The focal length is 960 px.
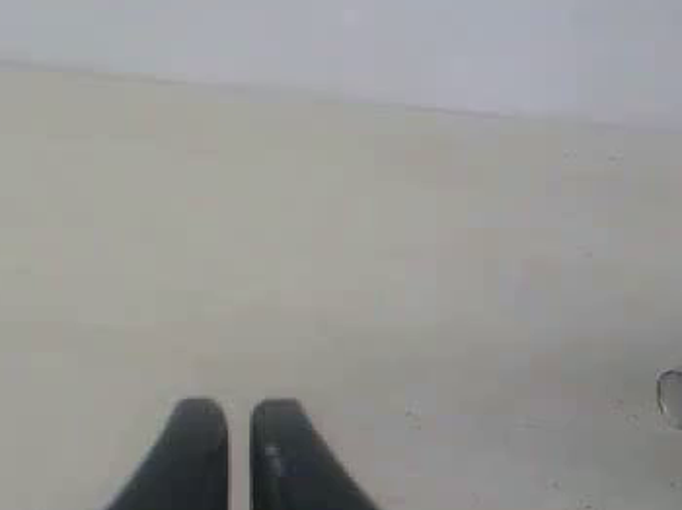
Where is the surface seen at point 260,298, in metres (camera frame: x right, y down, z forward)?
(-0.040, 0.022, 0.470)

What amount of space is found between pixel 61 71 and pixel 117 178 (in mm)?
161

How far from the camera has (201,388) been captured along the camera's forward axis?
0.406 m

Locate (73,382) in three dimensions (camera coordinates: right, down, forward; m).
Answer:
(-0.112, 0.054, 0.394)

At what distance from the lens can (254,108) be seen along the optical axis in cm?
66.5

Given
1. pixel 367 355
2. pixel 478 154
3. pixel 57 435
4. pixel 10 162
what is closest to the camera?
pixel 57 435

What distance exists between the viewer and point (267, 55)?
67.4 centimetres

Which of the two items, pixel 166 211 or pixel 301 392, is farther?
pixel 166 211

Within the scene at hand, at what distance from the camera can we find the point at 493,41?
2.207 feet

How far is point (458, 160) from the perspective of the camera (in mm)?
648

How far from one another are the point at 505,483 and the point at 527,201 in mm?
257

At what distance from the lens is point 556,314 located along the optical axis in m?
0.505

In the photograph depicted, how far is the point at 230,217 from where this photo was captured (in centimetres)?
53.3

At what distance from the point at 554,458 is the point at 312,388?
103 mm

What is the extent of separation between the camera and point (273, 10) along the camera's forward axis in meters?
0.654

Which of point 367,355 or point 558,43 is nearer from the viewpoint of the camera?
point 367,355

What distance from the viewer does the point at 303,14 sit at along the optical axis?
0.655 meters

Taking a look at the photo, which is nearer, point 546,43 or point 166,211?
point 166,211

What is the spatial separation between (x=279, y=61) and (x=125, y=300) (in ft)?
0.930

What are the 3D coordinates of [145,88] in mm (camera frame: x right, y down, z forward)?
(-138, -117, 664)

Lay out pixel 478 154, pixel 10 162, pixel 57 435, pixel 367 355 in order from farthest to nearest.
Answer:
1. pixel 478 154
2. pixel 10 162
3. pixel 367 355
4. pixel 57 435

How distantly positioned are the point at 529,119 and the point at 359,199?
0.196m

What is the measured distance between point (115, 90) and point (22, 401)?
326 millimetres
